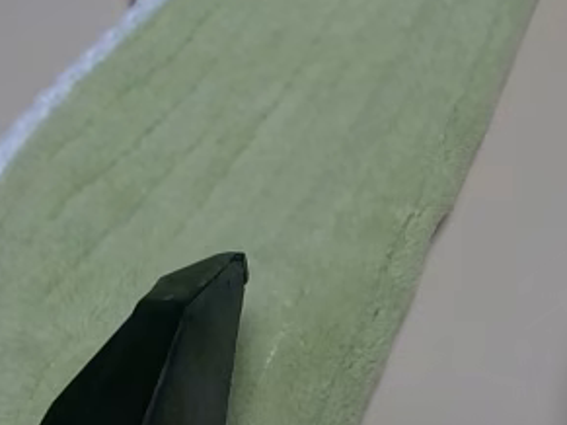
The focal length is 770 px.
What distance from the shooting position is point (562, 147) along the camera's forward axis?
202mm

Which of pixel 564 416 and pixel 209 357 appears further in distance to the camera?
pixel 564 416

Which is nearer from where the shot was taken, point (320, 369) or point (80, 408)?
point (80, 408)

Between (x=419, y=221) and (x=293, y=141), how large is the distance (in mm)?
44

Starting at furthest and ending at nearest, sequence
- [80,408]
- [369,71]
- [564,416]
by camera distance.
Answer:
1. [369,71]
2. [564,416]
3. [80,408]

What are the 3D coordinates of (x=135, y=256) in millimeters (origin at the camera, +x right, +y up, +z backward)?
(-35, -11, -194)

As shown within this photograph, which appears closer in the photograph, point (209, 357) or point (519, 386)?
point (209, 357)

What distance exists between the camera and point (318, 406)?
0.163 meters

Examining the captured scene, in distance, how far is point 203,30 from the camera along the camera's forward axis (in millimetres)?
252

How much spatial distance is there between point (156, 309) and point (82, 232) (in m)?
0.104

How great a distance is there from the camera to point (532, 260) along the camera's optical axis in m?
0.181

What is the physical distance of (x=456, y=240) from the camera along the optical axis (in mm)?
189

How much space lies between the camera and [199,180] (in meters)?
0.207

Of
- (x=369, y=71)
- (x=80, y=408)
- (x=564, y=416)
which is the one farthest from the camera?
(x=369, y=71)

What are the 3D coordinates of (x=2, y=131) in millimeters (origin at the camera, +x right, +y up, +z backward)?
(-86, 25, -253)

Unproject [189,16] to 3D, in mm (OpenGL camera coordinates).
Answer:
(-30, 64, -258)

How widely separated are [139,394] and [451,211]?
0.124m

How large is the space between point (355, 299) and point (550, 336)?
4.5 cm

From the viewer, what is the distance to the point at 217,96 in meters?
0.228

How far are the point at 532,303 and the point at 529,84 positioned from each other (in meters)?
0.077

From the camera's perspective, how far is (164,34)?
25.6 cm

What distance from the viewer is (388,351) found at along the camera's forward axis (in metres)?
0.174

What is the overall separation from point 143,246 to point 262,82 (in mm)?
64
